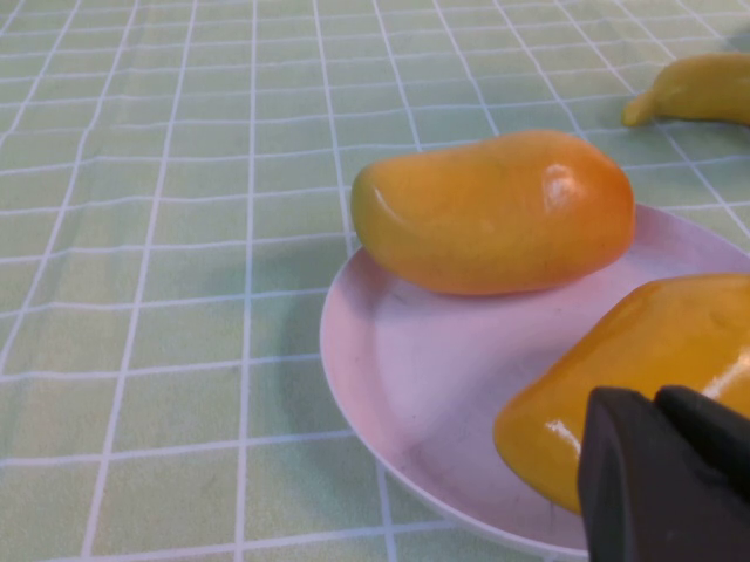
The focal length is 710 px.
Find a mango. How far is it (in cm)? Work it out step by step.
Location: (527, 210)
Opposite edges: (363, 244), (631, 190)
Size in the image = sqrt((631 - 363)**2 + (244 - 190)**2) = 273 px
Actual size ~ 10.8 cm
Depth = focal length * actual size / size in the image = 710 * 10.8 / 273 = 28.1 cm
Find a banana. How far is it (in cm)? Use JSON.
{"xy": [701, 87], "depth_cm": 41.1}
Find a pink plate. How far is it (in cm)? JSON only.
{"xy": [423, 365], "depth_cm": 27.9}
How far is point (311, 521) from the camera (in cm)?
23.3
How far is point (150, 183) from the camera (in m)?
0.385
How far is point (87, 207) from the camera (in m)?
0.369
